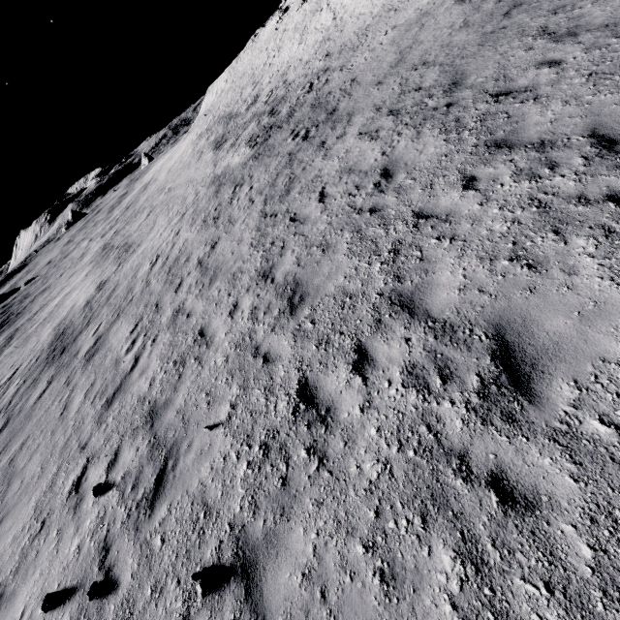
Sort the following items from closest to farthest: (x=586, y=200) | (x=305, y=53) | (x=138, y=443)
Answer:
(x=586, y=200) → (x=138, y=443) → (x=305, y=53)

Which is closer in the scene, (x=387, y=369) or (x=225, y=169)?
(x=387, y=369)

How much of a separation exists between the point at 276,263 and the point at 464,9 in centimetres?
1419

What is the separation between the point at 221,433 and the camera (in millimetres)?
5379

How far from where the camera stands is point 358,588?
10.1ft

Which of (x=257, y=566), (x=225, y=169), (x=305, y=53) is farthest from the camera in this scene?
(x=305, y=53)

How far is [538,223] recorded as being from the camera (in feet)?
15.1

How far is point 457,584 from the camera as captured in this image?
108 inches

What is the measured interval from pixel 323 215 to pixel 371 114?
5.48 meters

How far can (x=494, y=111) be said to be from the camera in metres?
7.00

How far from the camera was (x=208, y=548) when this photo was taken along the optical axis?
4.18 meters

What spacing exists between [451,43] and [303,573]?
15.6 metres

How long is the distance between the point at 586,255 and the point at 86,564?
8.87 meters

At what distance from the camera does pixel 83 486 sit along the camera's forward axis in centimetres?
661

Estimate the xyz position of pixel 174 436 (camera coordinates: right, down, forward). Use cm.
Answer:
(-262, 245, 600)

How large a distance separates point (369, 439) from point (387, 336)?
1.55 m

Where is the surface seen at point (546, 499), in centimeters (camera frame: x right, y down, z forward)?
(212, 169, 277)

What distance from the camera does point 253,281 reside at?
8.12m

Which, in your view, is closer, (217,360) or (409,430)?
(409,430)

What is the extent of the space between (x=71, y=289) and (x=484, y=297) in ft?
94.5

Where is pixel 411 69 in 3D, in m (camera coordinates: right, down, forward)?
(3.83, -9.10, 11.72)

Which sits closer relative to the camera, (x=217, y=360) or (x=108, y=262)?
(x=217, y=360)

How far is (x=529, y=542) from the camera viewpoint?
105 inches
